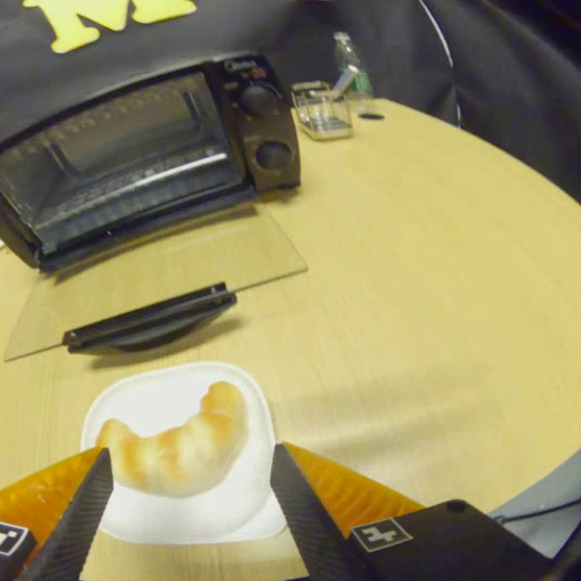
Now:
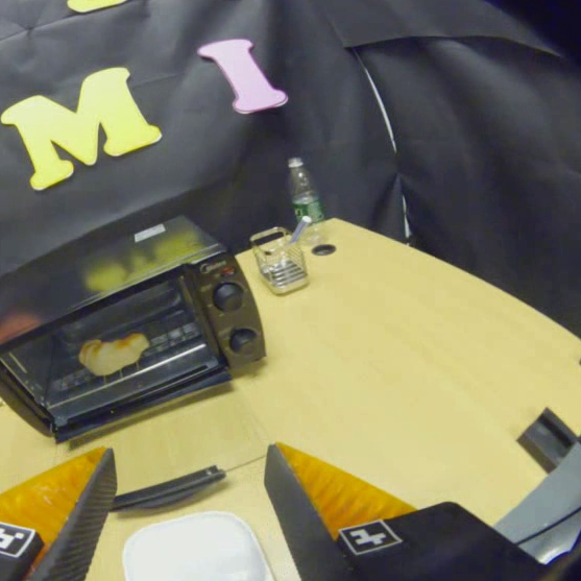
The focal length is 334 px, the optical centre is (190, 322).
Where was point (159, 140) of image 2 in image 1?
[193, 11]
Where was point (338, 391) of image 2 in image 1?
[388, 227]
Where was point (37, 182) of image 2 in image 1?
[59, 46]
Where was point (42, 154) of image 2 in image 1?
[65, 24]
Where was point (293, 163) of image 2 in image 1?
[339, 36]
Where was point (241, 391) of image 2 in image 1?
[267, 216]
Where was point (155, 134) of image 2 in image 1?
[189, 6]
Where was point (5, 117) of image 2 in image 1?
[28, 1]
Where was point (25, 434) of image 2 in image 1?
[13, 272]
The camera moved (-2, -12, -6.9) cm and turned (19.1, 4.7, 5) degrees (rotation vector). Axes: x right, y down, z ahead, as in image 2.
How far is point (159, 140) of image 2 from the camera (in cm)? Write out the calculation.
In image 1: (193, 11)
Lens distortion: too large to triangulate
Depth ≈ 72.1 cm
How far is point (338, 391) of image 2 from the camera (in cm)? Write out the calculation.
In image 1: (388, 227)
Lens distortion: too large to triangulate
Depth ≈ 37.5 cm
